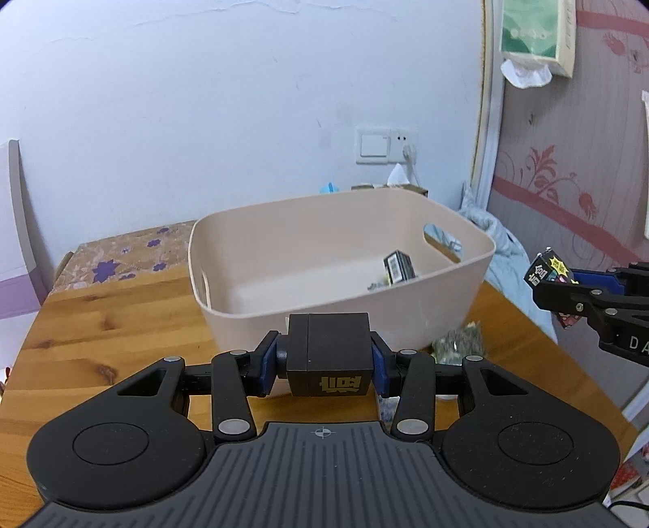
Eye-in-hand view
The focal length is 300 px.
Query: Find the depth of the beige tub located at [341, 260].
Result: Around 44.0 cm.
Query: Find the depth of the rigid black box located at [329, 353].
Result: Around 12.2 cm.
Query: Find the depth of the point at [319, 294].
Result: Around 39.7 cm.
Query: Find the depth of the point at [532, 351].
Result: Around 30.2 cm.
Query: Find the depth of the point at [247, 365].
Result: Around 10.5 cm.
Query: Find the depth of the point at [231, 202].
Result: Around 62.7 cm.
